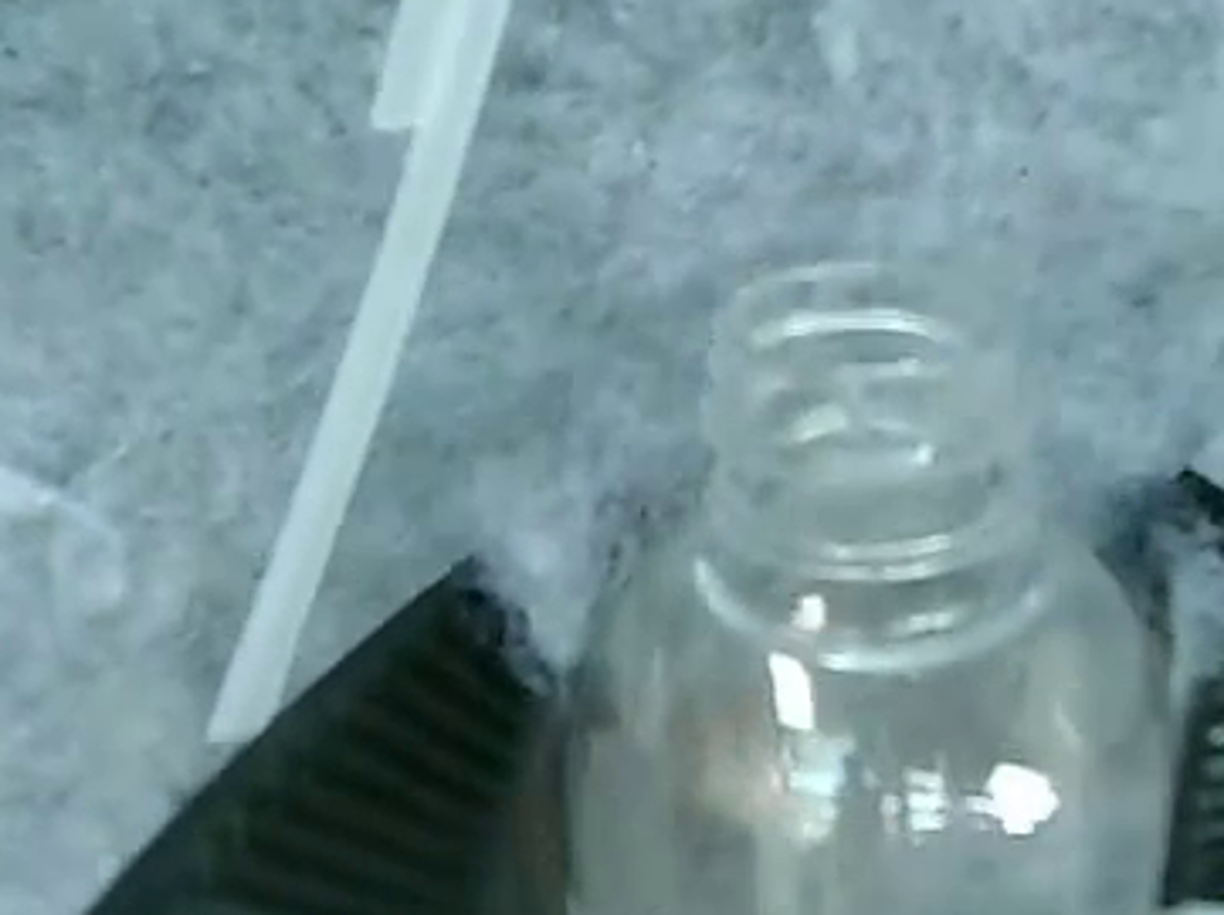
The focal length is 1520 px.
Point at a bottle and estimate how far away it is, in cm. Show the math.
Location: (761, 842)
Edge pixels: (574, 693), (1161, 693)
Size in the image = 1161 - 574 = 587 px
Actual size ≈ 4.2 cm
Depth = focal length × actual size / size in the image = 1520 × 4.2 / 587 = 10.9 cm
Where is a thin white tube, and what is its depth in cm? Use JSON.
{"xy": [354, 394], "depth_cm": 11.6}
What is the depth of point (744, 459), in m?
0.108
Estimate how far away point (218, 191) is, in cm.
11.0
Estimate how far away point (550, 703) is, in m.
0.110
